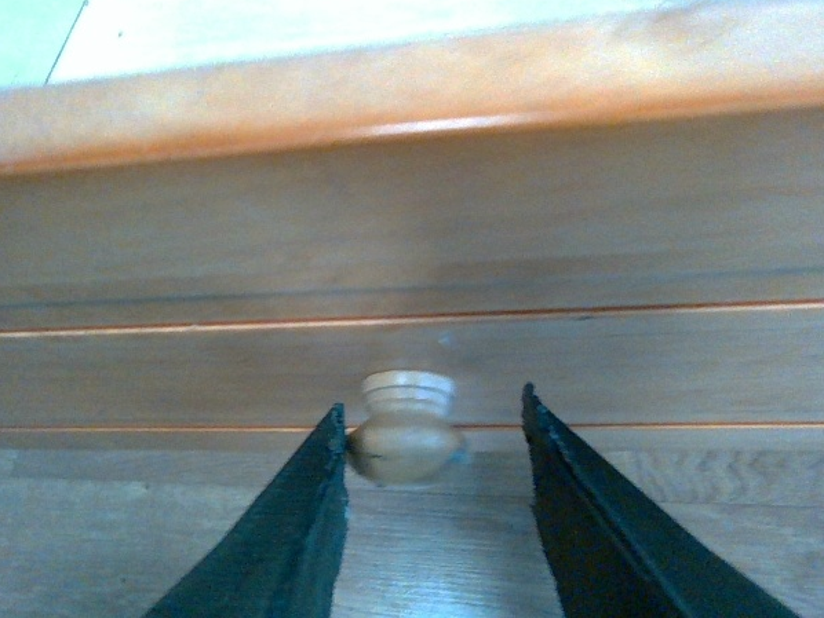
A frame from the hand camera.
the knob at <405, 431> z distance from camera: 0.10 m.
